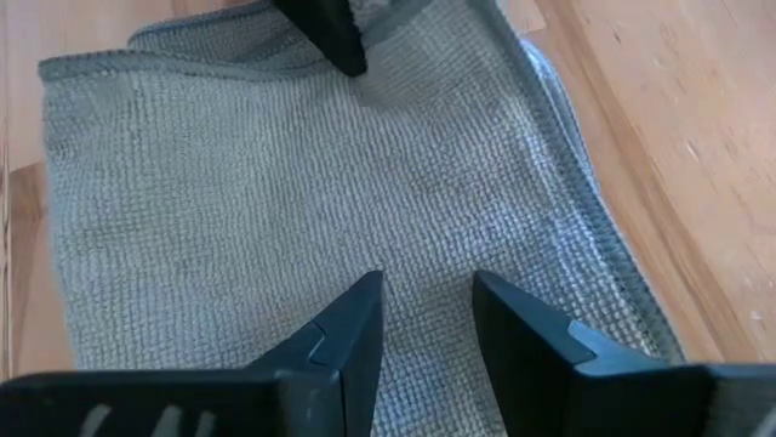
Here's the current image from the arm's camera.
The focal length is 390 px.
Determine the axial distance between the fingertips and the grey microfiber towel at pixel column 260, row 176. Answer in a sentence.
Counting only the direction the gripper points, the grey microfiber towel is ahead of the jaw tips by 1.4 in.
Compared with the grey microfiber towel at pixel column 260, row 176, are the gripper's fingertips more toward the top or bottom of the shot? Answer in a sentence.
The gripper's fingertips are closer to the bottom edge than the grey microfiber towel at pixel column 260, row 176.
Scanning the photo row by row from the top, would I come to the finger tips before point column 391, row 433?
Yes.
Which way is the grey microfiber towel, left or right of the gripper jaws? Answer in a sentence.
From the hand's current position, the grey microfiber towel is to the left.
